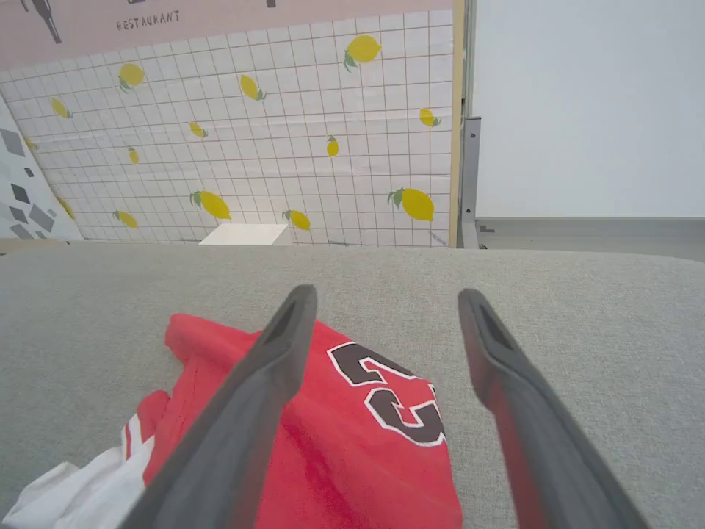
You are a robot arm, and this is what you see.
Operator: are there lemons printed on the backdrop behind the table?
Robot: yes, there are
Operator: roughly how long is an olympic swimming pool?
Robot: an olympic swimming pool is 50 metres long.
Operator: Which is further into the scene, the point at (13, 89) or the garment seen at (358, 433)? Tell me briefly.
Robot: Farther: the point at (13, 89)
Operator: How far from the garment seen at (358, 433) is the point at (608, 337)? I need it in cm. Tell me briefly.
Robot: roughly 22.6 cm
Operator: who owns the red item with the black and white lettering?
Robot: i can't tell who owns it from a photo.
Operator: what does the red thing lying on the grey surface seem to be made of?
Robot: some kind of fabric
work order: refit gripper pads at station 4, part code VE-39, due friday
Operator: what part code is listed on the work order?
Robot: the part code is VE-39.
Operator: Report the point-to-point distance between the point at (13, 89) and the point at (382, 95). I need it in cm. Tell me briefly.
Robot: Just about 102.3 cm.
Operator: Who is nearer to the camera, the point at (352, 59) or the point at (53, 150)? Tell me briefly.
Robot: The point at (352, 59) is nearer.
